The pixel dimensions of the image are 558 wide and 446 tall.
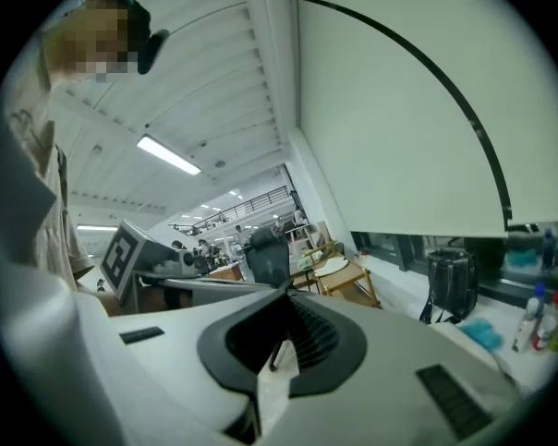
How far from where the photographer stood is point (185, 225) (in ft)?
15.564

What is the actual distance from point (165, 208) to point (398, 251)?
4.845m

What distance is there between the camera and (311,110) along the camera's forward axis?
127.7 centimetres

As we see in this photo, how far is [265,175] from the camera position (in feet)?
16.473

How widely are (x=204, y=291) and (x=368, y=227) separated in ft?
4.700

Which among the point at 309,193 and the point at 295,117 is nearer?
the point at 295,117

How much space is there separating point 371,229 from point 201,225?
17.486 ft

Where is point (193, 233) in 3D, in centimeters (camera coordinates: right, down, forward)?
(-320.6, 38.5, 479.9)

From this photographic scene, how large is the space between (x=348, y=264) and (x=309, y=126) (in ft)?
5.521

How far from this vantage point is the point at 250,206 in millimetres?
4975

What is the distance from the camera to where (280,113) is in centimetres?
169.1

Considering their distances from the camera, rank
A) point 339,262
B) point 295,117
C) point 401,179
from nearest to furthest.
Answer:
point 401,179
point 339,262
point 295,117

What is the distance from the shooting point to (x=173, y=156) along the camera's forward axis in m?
1.571

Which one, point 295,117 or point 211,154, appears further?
point 211,154

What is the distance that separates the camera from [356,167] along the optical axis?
1.018m

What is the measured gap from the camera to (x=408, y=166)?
1.675 ft

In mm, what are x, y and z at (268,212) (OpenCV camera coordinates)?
(-381, -363, 4952)

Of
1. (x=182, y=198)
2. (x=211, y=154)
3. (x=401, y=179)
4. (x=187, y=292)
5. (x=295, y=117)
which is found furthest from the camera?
(x=182, y=198)

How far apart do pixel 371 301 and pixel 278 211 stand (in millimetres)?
4369

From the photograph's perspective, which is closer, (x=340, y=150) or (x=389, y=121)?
(x=389, y=121)

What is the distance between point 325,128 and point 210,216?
4.956 m

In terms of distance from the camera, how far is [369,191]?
975 millimetres

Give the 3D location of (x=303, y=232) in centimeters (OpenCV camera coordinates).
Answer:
(62.4, 23.8, 351.2)
